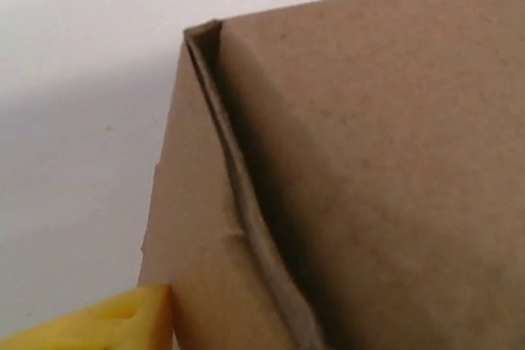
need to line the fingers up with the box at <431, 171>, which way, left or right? right
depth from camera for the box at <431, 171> approximately 5.7 cm
